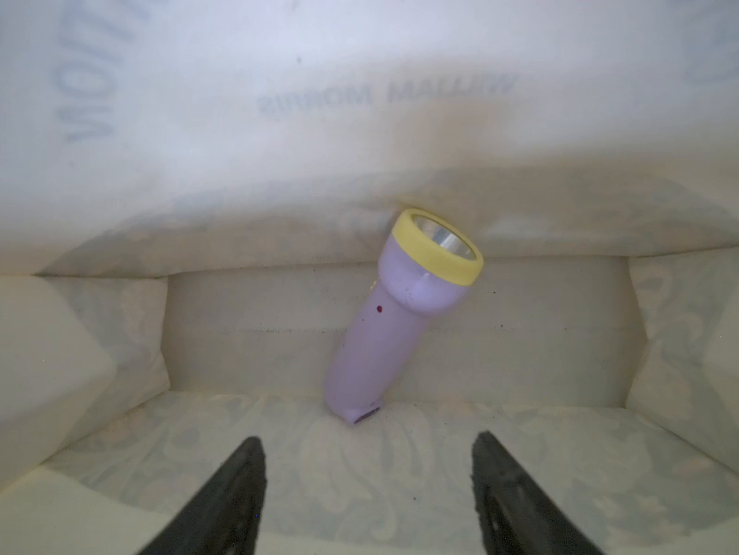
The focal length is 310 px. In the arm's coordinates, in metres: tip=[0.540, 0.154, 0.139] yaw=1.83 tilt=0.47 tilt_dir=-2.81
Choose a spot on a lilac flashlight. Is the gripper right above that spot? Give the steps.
Lilac flashlight: pixel (387, 327)
Spot straight below the gripper: (375, 376)
Offset right in the image ≈ 0.007 m
Offset up in the image ≈ 0.026 m
Image right, in the arm's axes = (cos(yaw), sin(yaw)) = (cos(1.83), sin(1.83)) = (-0.256, 0.967)
Image up, in the arm's axes = (-sin(yaw), cos(yaw)) = (-0.967, -0.256)
Move = offset right × image right + offset up × image up = 0.007 × (-0.256, 0.967) + 0.026 × (-0.967, -0.256) = (-0.027, 0.000) m
Target = tip + move = (0.540, 0.154) + (-0.027, 0.000) = (0.513, 0.154) m
Length of the move = √((-0.027)² + 0.000²) = 0.027 m
Lined up (within 0.02 m)? 0.027 ≥ 0.02, so no
